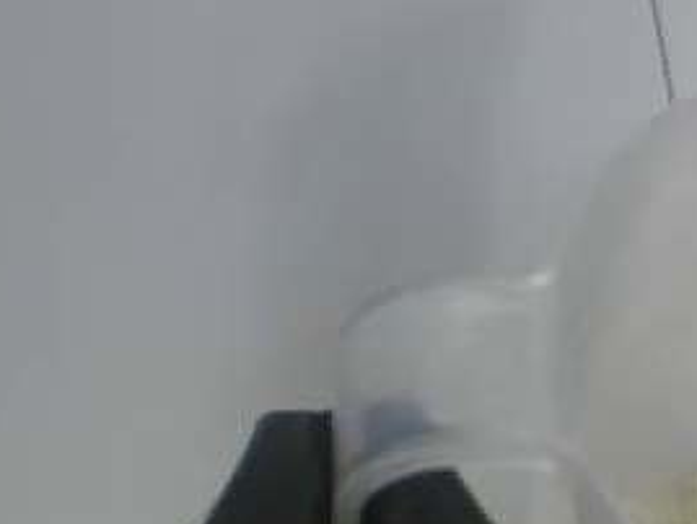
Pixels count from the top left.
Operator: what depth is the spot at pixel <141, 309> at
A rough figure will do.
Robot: approximately 42 cm
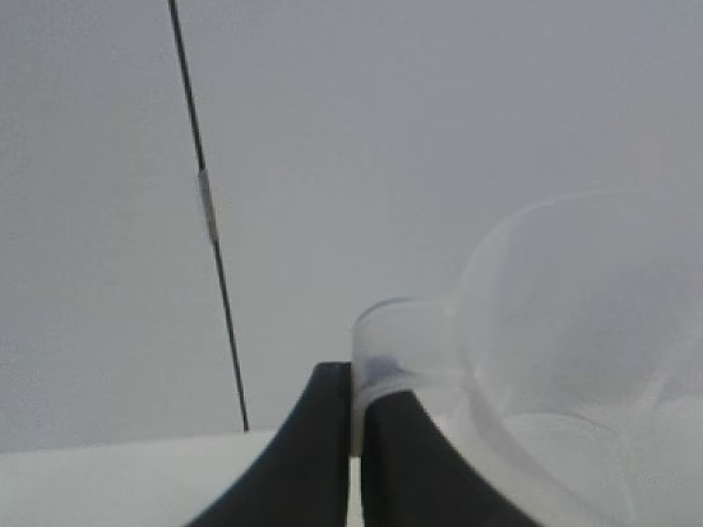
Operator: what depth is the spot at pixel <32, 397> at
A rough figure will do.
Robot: approximately 42 cm
